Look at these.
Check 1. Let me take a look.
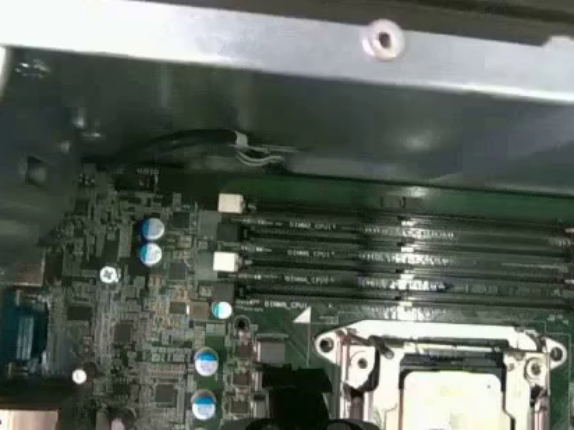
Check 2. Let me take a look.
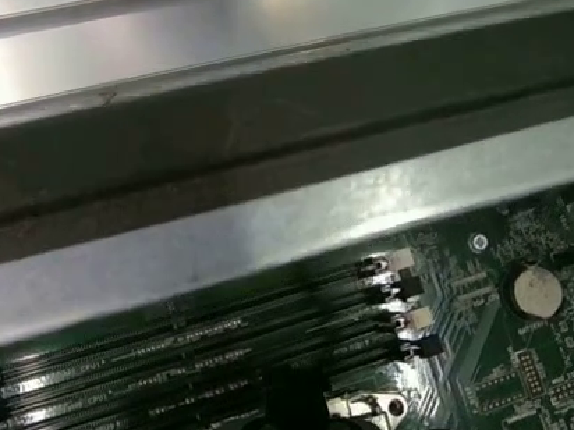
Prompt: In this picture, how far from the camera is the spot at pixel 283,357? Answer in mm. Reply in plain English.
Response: From the viewpoint of this photo, the spot at pixel 283,357 is 197 millimetres away.

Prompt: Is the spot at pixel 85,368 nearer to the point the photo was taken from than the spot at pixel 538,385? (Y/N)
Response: Y

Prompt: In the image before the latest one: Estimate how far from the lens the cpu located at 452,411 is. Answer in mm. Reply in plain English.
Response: Looking through the camera, the cpu located at 452,411 is about 215 millimetres away.

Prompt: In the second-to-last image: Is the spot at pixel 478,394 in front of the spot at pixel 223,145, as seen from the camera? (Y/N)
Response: N

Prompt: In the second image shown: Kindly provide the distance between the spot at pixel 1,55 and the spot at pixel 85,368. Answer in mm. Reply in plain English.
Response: The direct distance between the spot at pixel 1,55 and the spot at pixel 85,368 works out to 134 millimetres.

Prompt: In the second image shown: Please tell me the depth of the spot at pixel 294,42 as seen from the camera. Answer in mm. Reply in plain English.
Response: The depth of the spot at pixel 294,42 is 248 millimetres.

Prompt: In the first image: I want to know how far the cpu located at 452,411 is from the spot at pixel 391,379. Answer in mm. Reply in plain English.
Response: The actual distance between the cpu located at 452,411 and the spot at pixel 391,379 is close to 26 millimetres.

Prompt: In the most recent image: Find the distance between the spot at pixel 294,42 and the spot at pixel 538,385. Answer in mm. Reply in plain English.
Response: The distance of the spot at pixel 294,42 from the spot at pixel 538,385 is about 173 millimetres.

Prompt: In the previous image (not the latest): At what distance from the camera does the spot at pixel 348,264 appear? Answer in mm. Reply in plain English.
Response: The depth of the spot at pixel 348,264 is 217 millimetres.

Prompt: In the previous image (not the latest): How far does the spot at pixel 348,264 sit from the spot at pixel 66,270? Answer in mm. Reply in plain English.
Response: distance from the spot at pixel 66,270 to the spot at pixel 348,264 is roughly 107 millimetres

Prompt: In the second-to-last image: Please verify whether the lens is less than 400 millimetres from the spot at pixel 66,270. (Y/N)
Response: Y

